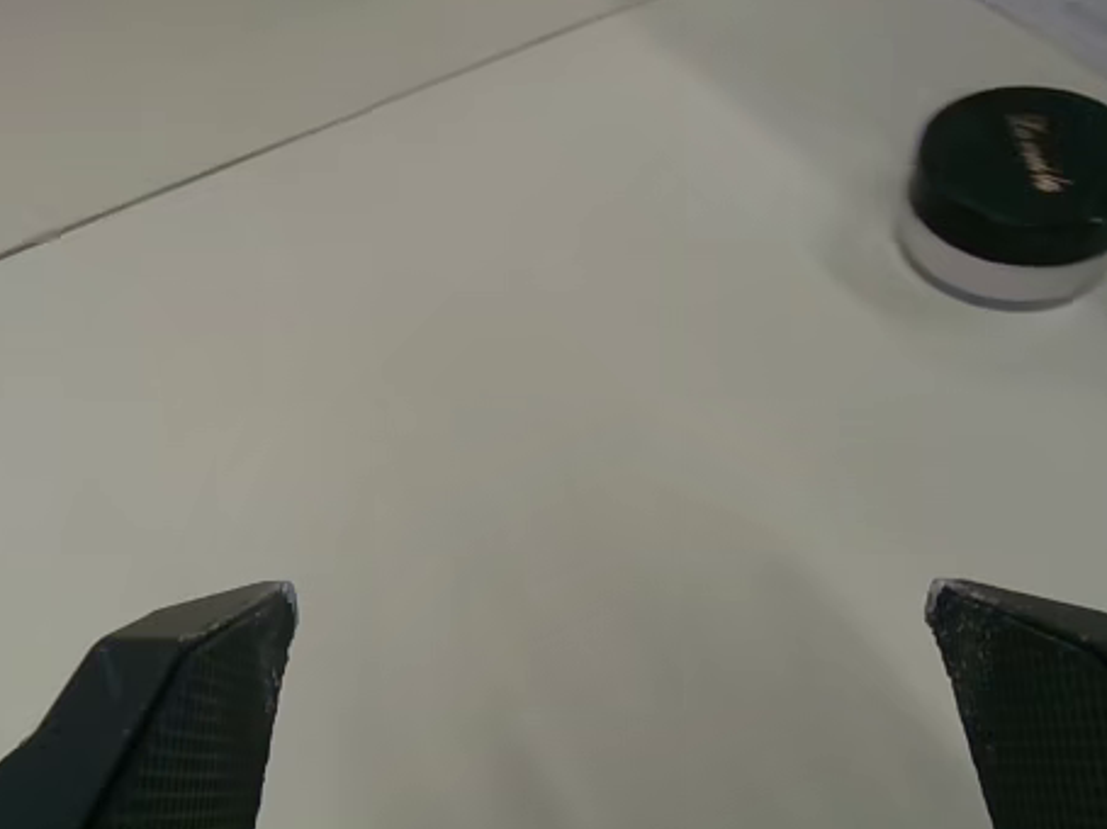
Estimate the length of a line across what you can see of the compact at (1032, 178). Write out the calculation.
Actual size ≈ 5.7 cm
Endpoints: (1000, 307), (1055, 90)
Size in pixels = √((1055 − 1000)² + (307 − 90)²) = 224 px
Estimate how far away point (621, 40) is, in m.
0.32
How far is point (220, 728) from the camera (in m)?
0.08
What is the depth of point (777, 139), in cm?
27.8
